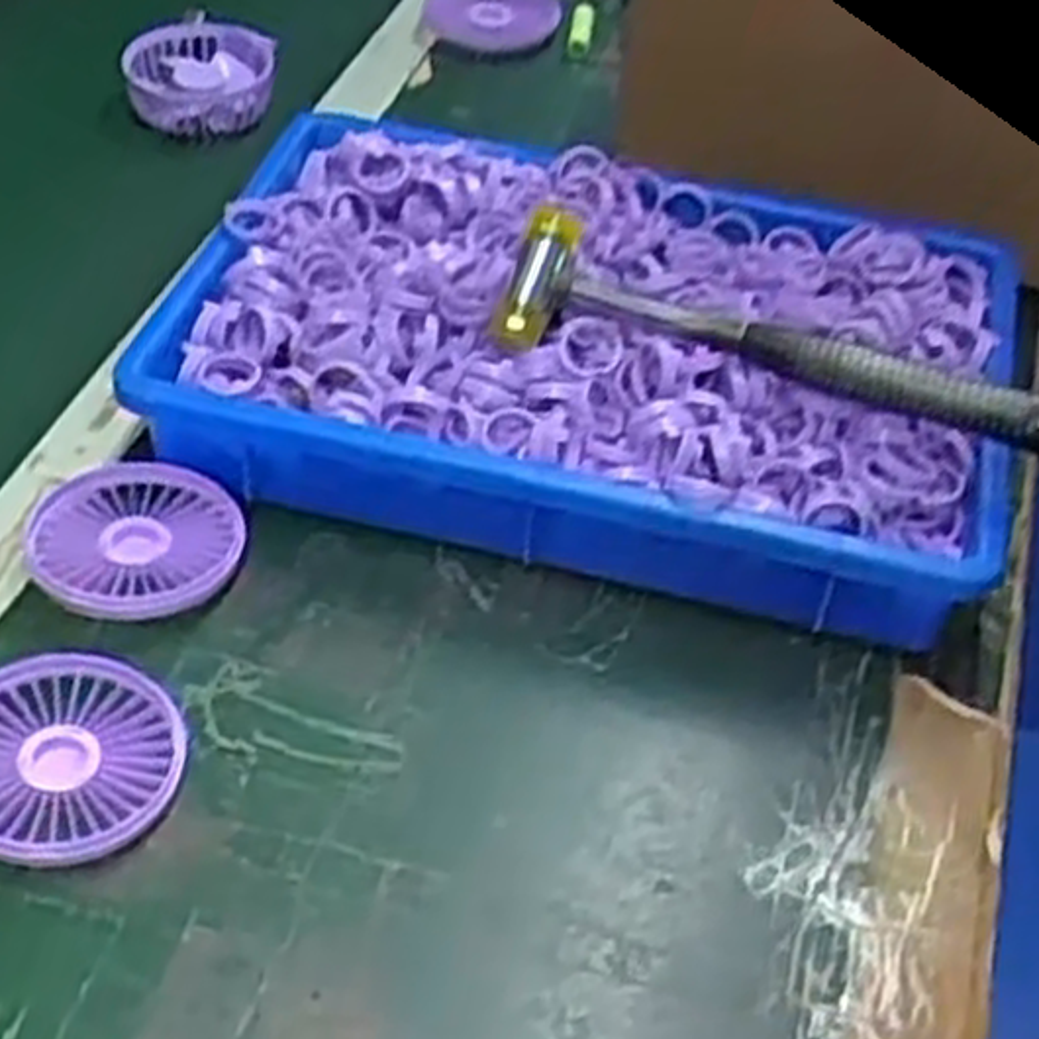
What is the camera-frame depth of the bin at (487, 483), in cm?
71.7
